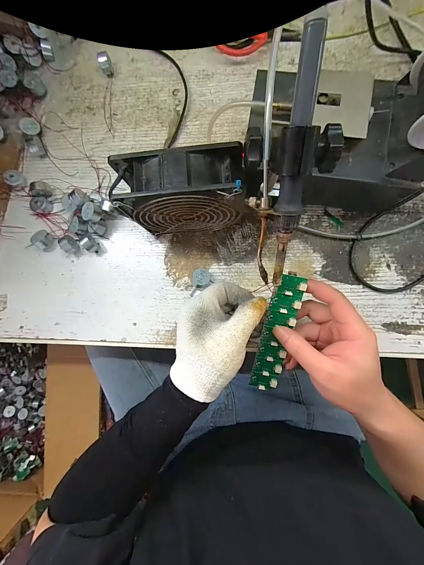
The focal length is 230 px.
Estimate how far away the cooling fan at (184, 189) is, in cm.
25.8
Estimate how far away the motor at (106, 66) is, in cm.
33.6
